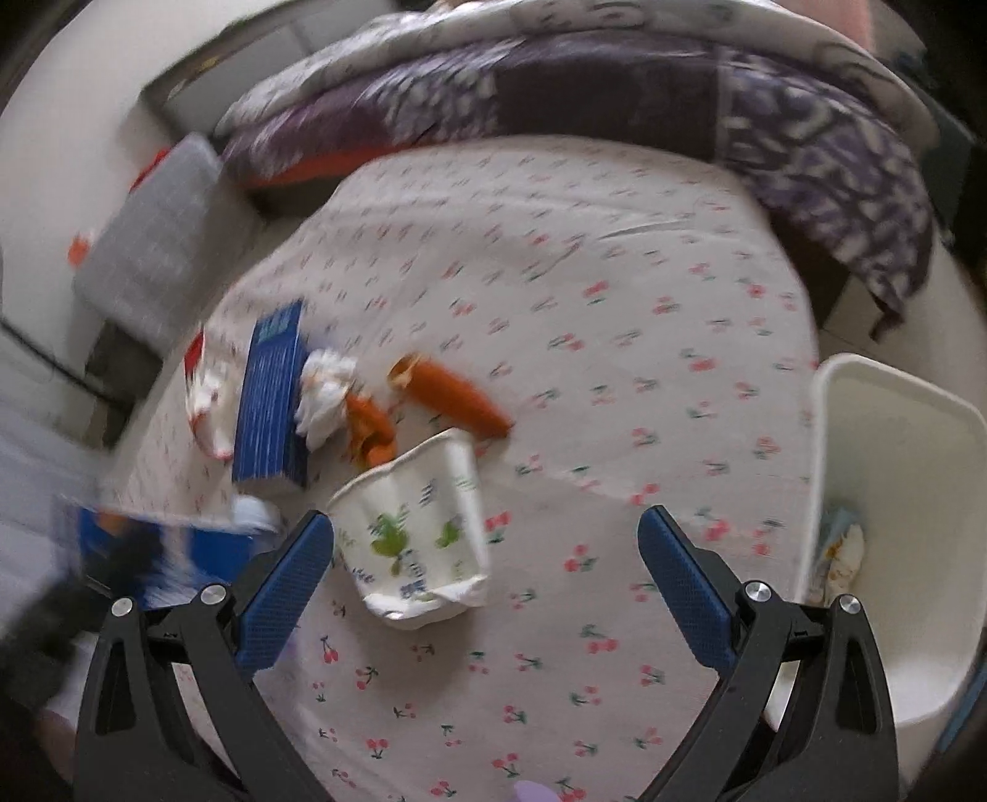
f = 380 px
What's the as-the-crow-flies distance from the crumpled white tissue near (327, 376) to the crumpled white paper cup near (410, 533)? Around 116 mm, point to point.
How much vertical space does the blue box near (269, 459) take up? I'd say 38 mm.
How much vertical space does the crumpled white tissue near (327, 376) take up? Its top is 34 mm up.
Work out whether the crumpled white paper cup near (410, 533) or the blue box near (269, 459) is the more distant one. Probably the blue box.
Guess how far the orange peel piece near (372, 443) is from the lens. Looks like 218 mm.
